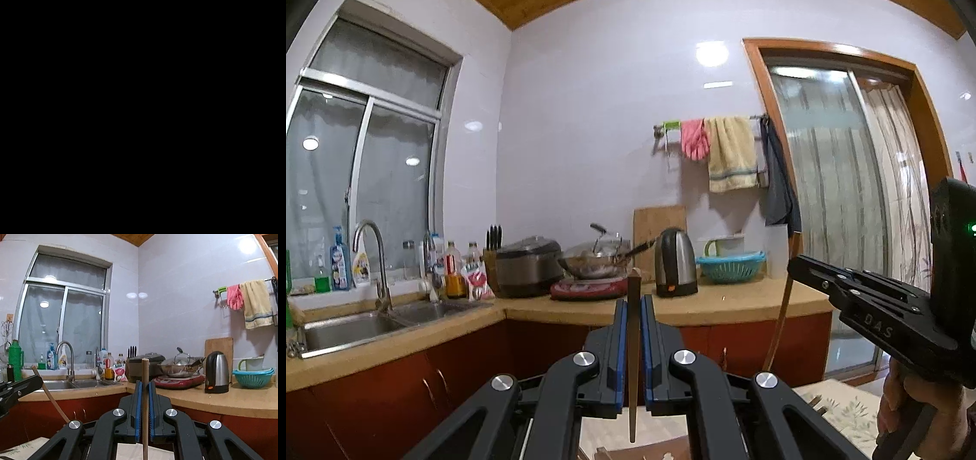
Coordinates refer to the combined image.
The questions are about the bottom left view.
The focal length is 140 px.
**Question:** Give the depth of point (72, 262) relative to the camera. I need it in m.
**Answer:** 1.569 meters

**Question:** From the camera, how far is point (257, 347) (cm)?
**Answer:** 75.7 centimeters

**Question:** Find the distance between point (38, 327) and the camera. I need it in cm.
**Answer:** 131.3 centimeters

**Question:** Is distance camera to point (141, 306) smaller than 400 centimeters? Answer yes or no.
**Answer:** Yes

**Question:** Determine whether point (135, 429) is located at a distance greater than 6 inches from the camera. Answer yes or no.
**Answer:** No

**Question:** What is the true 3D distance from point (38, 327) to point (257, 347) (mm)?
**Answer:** 2104 millimeters

